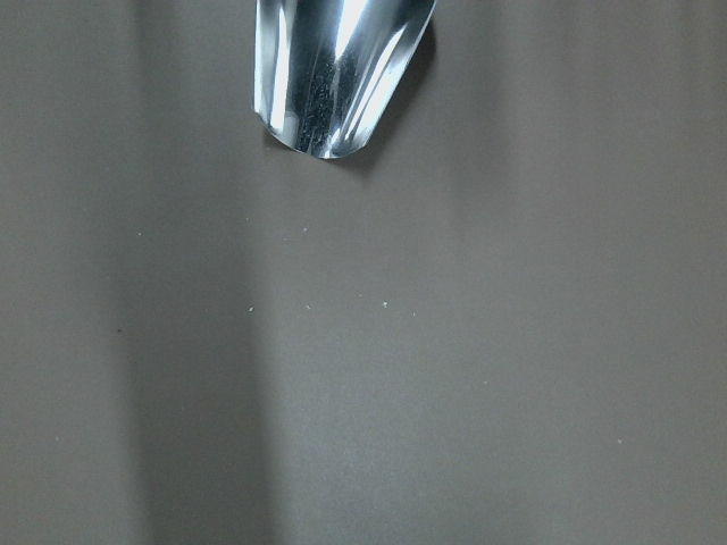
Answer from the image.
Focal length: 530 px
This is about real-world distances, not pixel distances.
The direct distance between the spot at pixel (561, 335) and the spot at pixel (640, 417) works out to 7.6 cm.
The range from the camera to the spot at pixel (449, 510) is 34.3 cm.
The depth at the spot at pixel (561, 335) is 33.4 cm.
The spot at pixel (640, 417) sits 34.0 cm from the camera.
